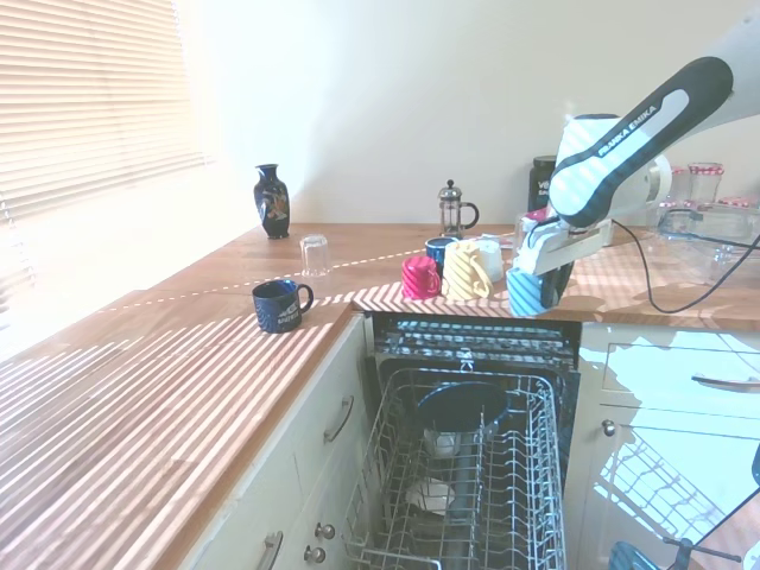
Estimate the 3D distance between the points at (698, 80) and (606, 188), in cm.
14.8
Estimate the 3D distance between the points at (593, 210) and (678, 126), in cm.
14.0
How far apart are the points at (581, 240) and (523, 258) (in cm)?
12.1
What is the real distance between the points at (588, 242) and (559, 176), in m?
0.245
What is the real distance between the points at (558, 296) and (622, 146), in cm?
37.4
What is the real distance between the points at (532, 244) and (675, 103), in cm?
30.2
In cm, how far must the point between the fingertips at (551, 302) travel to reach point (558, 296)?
2.1
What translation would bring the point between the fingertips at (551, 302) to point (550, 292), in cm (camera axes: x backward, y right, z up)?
2.3, -1.1, 1.9
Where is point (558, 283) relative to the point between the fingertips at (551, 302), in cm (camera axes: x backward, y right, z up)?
3.9, -0.1, 3.6
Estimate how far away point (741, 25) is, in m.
0.479
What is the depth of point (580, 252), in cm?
84.4
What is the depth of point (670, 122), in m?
0.521
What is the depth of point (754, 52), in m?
0.466
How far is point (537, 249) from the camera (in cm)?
77.3
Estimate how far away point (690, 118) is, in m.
0.506
